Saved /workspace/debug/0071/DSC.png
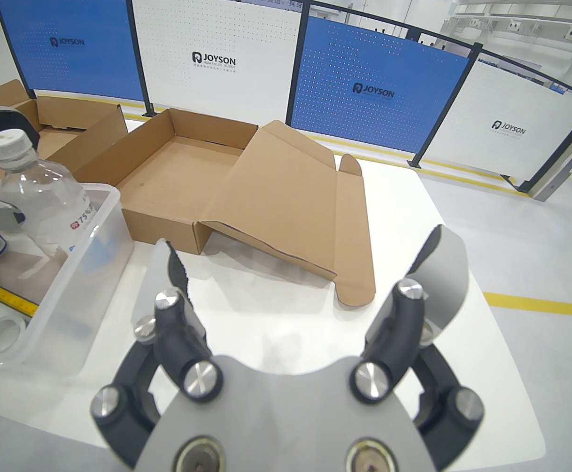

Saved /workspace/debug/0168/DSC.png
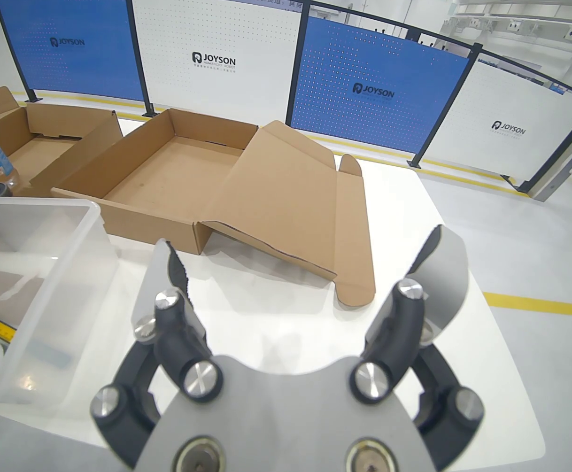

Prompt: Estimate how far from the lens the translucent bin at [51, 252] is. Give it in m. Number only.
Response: 0.29

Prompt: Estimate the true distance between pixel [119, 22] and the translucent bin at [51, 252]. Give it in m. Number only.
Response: 2.68

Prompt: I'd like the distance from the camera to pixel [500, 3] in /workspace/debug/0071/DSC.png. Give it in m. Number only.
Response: 2.07

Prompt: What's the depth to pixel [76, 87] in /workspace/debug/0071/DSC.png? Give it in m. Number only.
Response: 2.22

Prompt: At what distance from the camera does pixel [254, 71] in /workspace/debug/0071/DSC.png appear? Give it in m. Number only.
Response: 2.00

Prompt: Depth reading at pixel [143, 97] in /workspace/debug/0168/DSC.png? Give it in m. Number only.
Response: 2.24

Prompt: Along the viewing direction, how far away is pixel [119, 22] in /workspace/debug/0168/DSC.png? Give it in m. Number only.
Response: 1.77

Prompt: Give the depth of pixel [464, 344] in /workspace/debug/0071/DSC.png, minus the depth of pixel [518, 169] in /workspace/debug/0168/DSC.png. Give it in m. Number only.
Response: -2.01

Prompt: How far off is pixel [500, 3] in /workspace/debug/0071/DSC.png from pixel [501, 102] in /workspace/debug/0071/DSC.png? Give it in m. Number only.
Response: 1.51

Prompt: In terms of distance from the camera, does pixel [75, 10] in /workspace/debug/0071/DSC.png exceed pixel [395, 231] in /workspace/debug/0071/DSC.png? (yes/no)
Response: yes

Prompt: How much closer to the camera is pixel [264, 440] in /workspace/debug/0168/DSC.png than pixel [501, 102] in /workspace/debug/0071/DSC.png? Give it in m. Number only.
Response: 1.82

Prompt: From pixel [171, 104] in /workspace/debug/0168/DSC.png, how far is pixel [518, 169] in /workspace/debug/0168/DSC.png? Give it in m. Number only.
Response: 3.89

